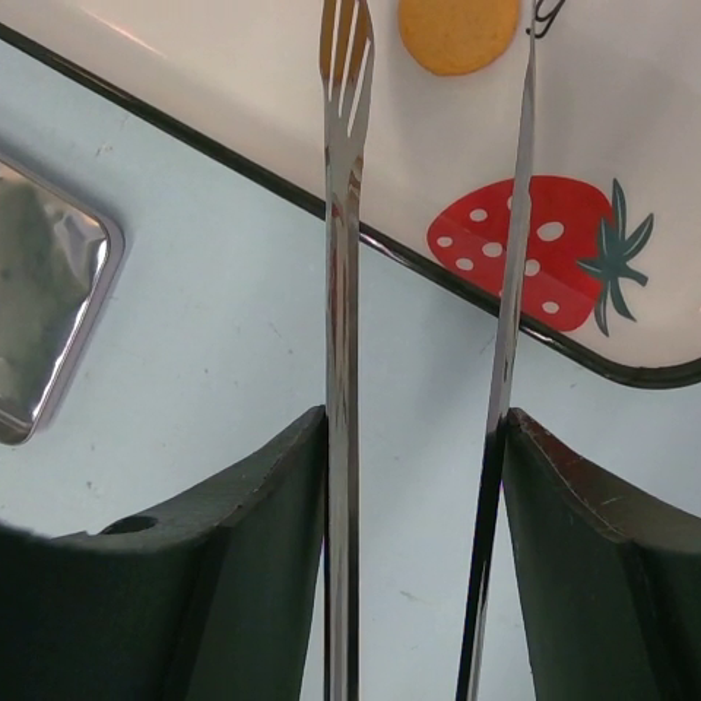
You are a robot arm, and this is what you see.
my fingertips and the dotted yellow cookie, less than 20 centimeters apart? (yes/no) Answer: Yes
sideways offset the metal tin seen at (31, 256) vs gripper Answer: Left 16.7 centimeters
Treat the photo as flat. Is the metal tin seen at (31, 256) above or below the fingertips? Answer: Above
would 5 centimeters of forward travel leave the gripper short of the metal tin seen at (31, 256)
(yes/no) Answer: Yes
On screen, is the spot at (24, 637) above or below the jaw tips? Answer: Below
